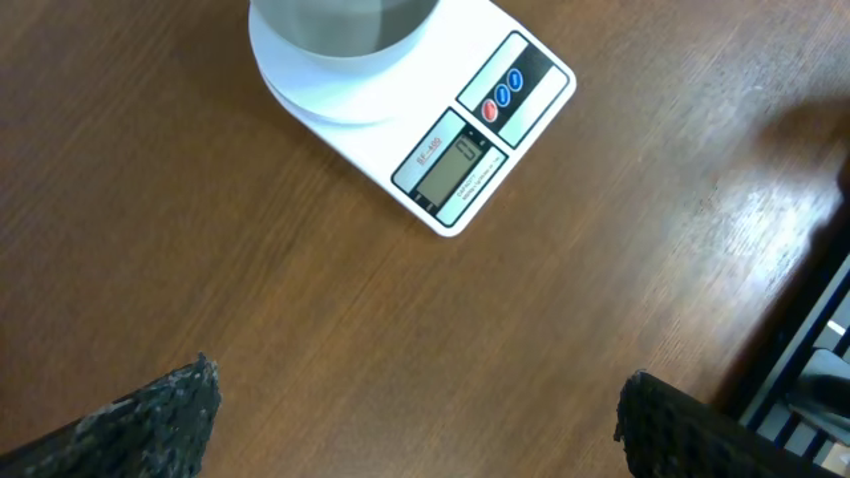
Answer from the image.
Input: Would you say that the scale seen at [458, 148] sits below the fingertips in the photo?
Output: No.
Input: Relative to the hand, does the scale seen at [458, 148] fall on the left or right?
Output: Right.
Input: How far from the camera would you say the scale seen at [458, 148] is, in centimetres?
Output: 30.5 centimeters.
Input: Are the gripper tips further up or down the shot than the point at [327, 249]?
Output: Down.
